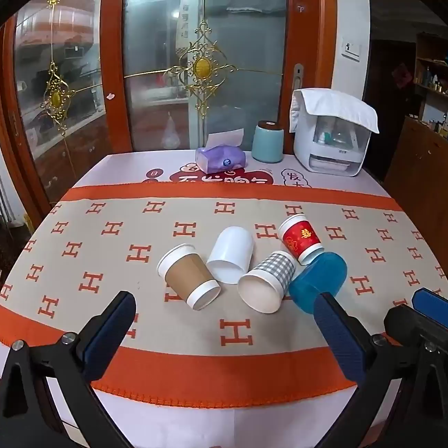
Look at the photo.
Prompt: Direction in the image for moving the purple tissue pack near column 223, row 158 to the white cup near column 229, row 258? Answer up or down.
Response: Down.

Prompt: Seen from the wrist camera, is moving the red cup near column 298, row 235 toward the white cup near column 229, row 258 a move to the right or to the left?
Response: Left.

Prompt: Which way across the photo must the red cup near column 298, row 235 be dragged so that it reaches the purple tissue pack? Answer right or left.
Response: Left.

